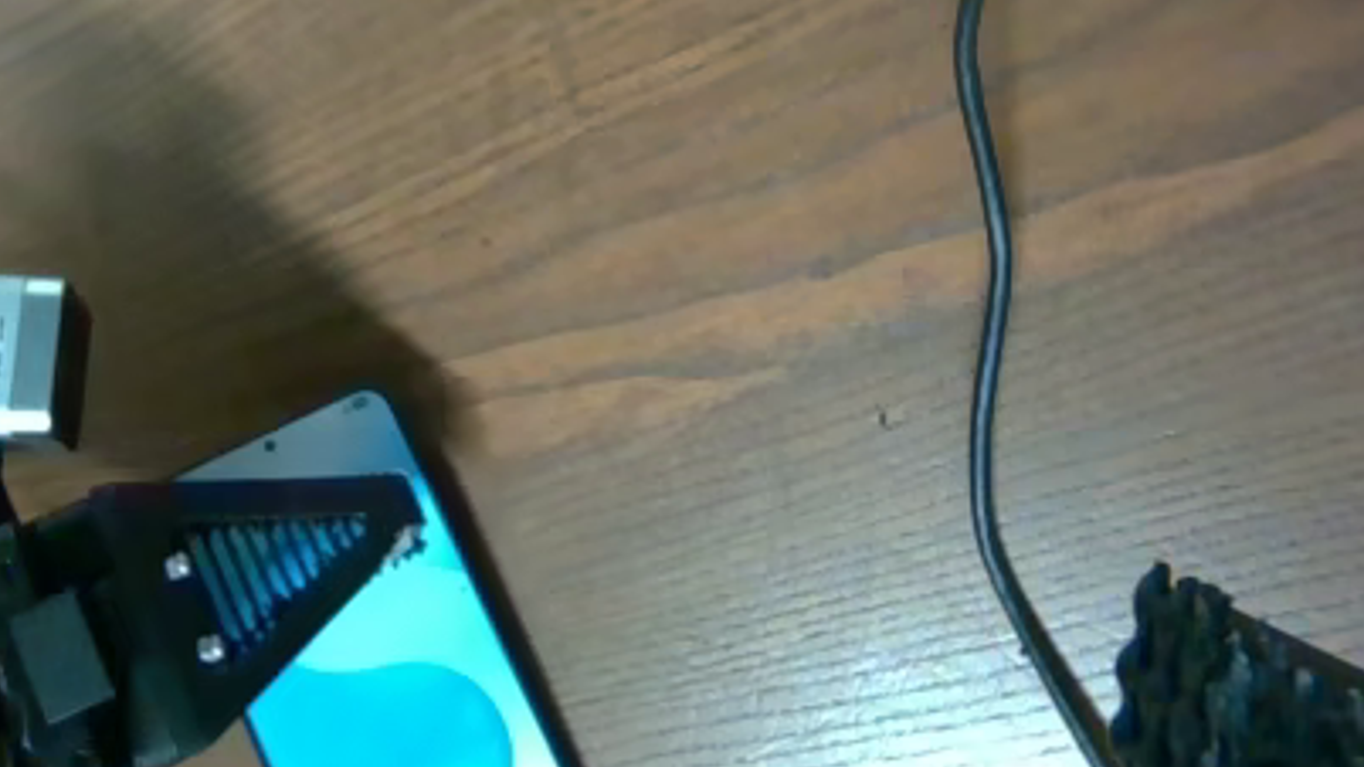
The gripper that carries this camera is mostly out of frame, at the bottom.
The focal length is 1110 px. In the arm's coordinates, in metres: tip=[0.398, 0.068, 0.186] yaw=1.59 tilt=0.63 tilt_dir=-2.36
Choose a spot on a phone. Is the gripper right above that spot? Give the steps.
Phone: pixel (419, 758)
Where the gripper would land: (900, 481)
Error right in the image ~ -0.131 m
Error up in the image ~ -0.087 m
Image right, in the arm's axes = (cos(yaw), sin(yaw)) = (cos(1.59), sin(1.59)) = (-0.019, 1.000)
Image up, in the arm's axes = (-sin(yaw), cos(yaw)) = (-1.000, -0.019)
Move = error right * image right + error up * image up = -0.131 * (-0.019, 1.000) + (-0.087) * (-1.000, -0.019) = (0.089, -0.129) m
Target = tip + move = (0.398, 0.068) + (0.089, -0.129) = (0.487, -0.061) m
Distance to move = sqrt(0.089**2 + (-0.129)**2) = 0.157 m
Lined up (within 0.02 m)? 0.157 >= 0.02, so no
